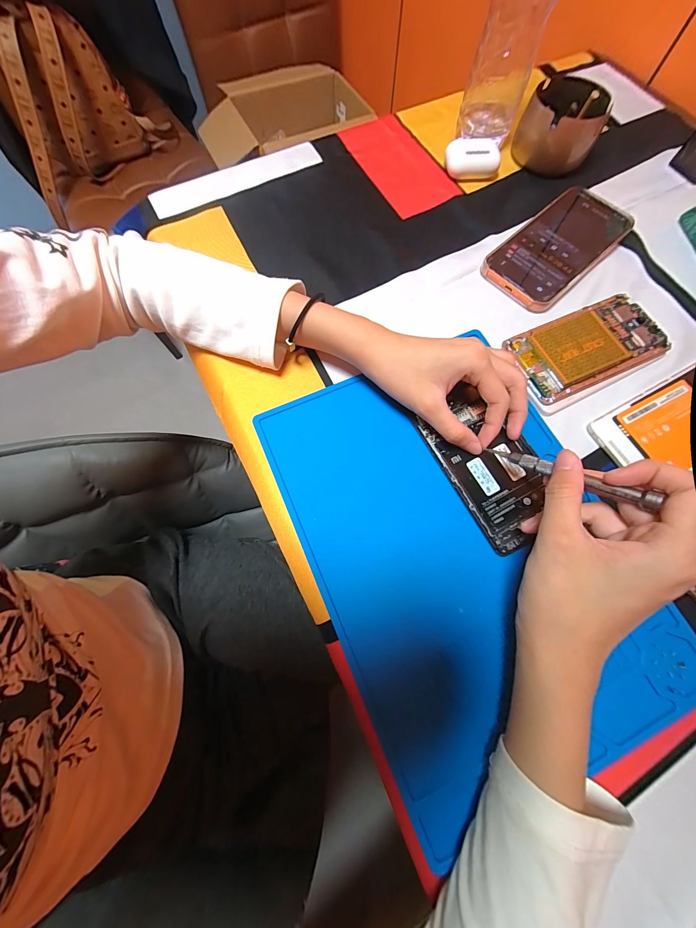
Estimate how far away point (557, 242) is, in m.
0.311
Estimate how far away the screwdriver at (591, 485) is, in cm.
20.0
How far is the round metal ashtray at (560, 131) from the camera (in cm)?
35.0
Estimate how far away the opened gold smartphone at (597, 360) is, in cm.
27.8
